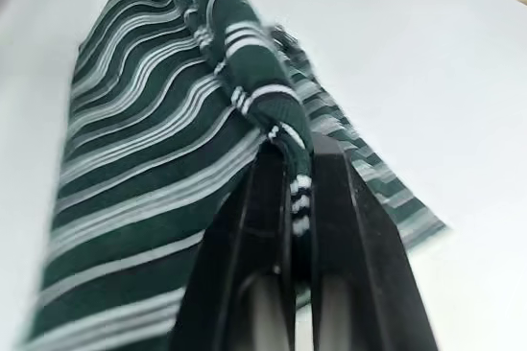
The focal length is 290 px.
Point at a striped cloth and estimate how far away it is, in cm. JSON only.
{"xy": [137, 229], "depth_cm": 13.7}
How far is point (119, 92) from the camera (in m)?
0.194
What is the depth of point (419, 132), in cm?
23.1
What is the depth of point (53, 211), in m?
0.154
